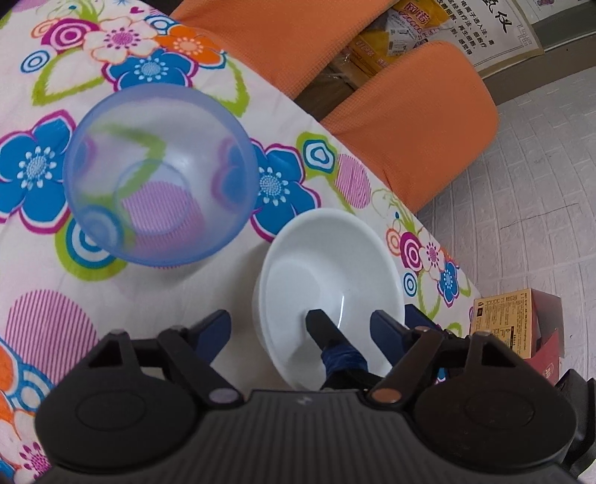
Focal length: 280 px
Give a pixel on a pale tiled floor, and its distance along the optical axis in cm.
(539, 178), 59.0 cm
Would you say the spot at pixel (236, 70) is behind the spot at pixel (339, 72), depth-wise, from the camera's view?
No.
